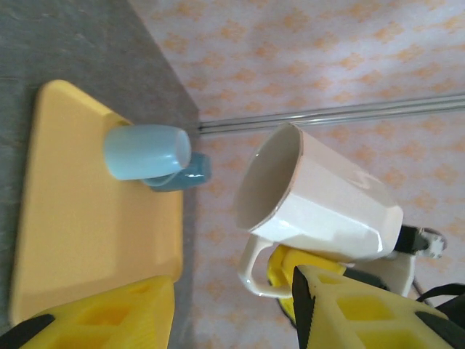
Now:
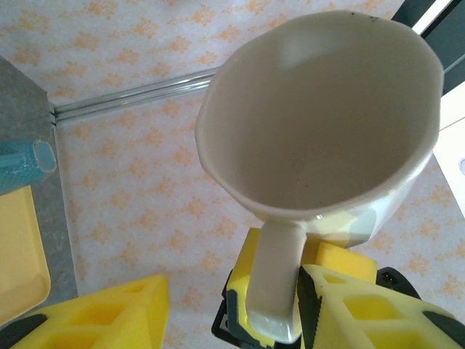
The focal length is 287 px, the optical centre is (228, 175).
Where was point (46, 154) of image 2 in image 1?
[208, 166]
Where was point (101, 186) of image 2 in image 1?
[224, 195]
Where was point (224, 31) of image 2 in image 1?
[366, 75]
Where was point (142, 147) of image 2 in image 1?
hidden
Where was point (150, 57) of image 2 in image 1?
[291, 91]
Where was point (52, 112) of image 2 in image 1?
[198, 126]
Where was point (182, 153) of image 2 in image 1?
hidden
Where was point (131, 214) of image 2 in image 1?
hidden
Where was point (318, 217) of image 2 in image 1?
moved
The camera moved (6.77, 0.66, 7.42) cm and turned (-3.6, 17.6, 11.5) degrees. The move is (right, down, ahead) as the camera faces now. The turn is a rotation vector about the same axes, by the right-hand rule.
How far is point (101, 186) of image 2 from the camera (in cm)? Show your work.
In image 1: (224, 195)
Lens distortion: small
Without the rotation = (224, 195) rotated by (3.6, -17.6, -11.5) degrees = (136, 187)
Disparity in x = 136 - 101 = 35 px
Pixels from centre = 136 - 228 = -92 px
Depth = (focal length · move right - pixels from centre · move ahead) / disparity = (287 · 6.77 - (-92) · 7.42) / 35 = (1942.99 - (-682.64)) / 35 = 2625.63 / 35 = 75.0 cm
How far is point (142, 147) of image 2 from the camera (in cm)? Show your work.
In image 1: hidden, so can't triangulate
Depth ≈ 76.6 cm
